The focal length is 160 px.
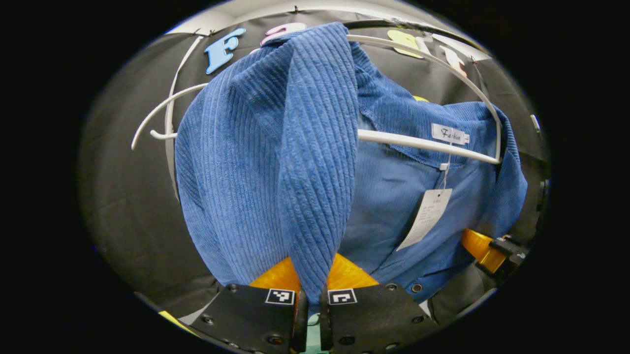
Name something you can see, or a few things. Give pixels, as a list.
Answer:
- white hanger (419,142)
- blue jacket (255,162)

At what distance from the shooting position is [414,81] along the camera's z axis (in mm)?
415

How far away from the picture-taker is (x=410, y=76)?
408 mm
